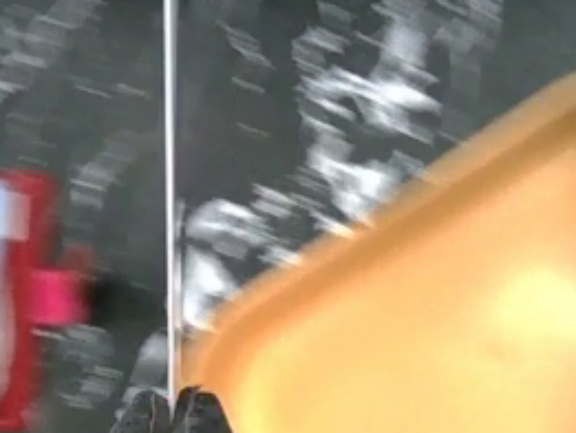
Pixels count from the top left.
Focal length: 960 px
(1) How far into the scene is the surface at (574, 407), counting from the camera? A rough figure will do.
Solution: 30 cm.
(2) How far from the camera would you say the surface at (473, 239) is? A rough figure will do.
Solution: 32 cm.
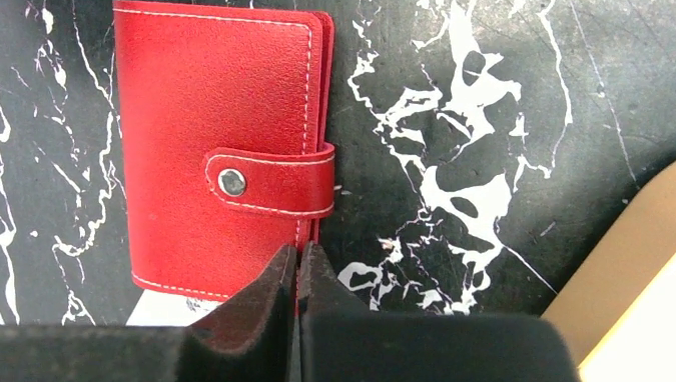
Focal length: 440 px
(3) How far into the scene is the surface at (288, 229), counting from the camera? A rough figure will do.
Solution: 14 cm.
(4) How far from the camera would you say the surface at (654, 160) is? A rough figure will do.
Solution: 12 cm.
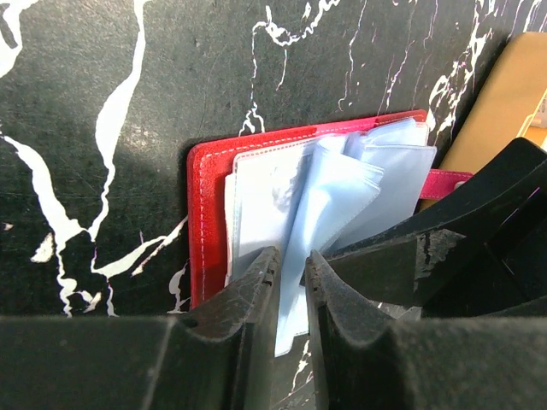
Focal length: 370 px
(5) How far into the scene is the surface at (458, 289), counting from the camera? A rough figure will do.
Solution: 18 cm.
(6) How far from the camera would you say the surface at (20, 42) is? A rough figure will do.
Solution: 8 cm.
